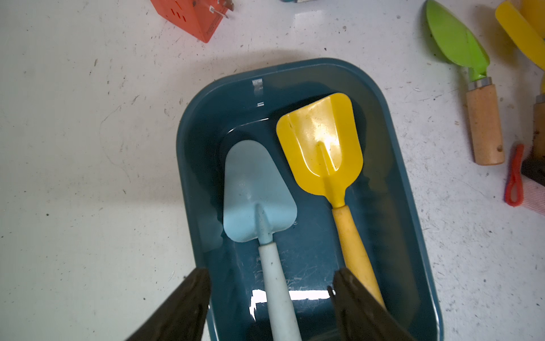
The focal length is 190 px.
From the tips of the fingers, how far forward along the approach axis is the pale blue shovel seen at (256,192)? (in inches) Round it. The pale blue shovel seen at (256,192) is 4 in ahead.
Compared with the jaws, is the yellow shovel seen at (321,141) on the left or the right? I'm going with right.
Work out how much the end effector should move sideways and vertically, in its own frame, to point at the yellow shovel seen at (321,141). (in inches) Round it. To center the yellow shovel seen at (321,141) on the tool axis, the gripper moves 2 in to the right and 1 in up.
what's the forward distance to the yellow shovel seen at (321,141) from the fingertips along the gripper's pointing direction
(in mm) 113 mm in the pointing direction.
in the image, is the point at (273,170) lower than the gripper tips Nope.
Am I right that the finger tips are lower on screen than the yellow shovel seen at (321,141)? Yep.
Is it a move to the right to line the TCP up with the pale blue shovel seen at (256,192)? nope
